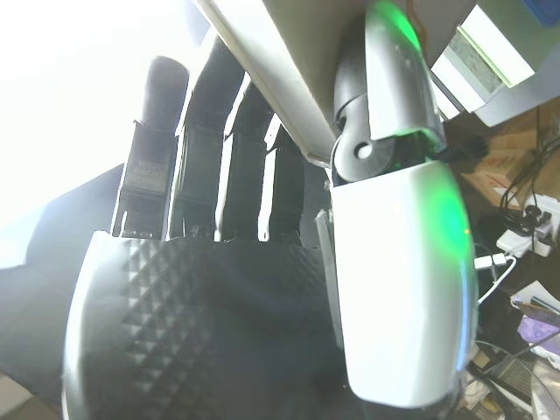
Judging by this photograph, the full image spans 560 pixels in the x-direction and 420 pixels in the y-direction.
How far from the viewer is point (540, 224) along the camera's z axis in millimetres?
789

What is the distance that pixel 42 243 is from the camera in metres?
0.712

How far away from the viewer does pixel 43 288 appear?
0.718 m

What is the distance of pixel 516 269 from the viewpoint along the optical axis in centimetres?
96.3

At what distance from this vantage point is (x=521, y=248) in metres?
0.875

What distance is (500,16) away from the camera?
0.322 meters
